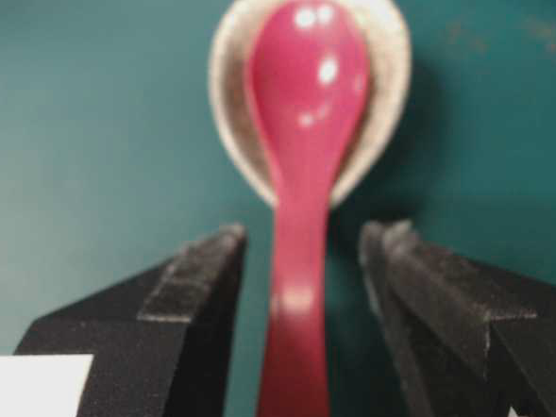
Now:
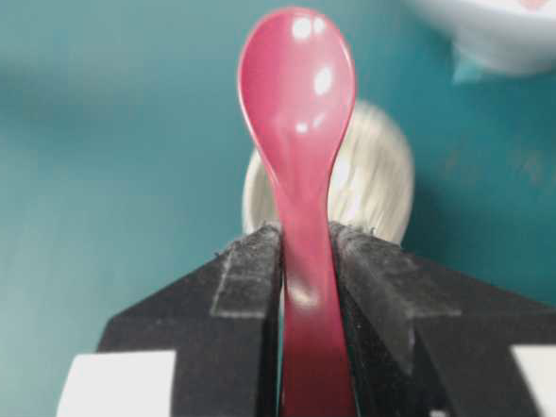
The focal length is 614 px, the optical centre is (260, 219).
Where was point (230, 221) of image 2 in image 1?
[199, 106]
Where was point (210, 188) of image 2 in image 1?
[176, 69]
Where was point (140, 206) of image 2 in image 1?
[94, 92]
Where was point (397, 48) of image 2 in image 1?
out of view
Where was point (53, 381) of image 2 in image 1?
[3, 292]
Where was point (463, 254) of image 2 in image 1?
[467, 136]
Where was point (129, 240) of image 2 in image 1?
[84, 131]
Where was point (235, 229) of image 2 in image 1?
[205, 116]
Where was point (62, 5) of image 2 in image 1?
out of view
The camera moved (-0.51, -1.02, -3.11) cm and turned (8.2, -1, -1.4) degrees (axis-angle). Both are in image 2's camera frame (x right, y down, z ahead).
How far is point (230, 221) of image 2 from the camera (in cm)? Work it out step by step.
In image 1: (199, 106)
Lens distortion: small
Corrected for the turn = (199, 106) rotated by (-8.2, 1, 1.4) degrees = (212, 194)
Parallax in y = 194 - 221 = -27 px
Pixels from centre = 194 - 219 = -25 px
Depth = (focal length · move down - pixels from centre · move ahead) / parallax = (614 · (-1.02) - (-25) · (-3.11)) / (-27) = (-626.28 - 77.75) / (-27) = -704.03 / (-27) = 26.1 cm
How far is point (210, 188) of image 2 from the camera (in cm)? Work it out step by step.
In image 1: (176, 69)
Lens distortion: small
Corrected for the turn = (176, 69) rotated by (-8.2, 1, 1.4) degrees = (191, 158)
Parallax in y = 158 - 188 = -30 px
Pixels from centre = 158 - 219 = -61 px
Depth = (focal length · move down - pixels from centre · move ahead) / parallax = (614 · (-1.02) - (-61) · (-3.11)) / (-30) = (-626.28 - 189.71) / (-30) = -815.99 / (-30) = 27.2 cm
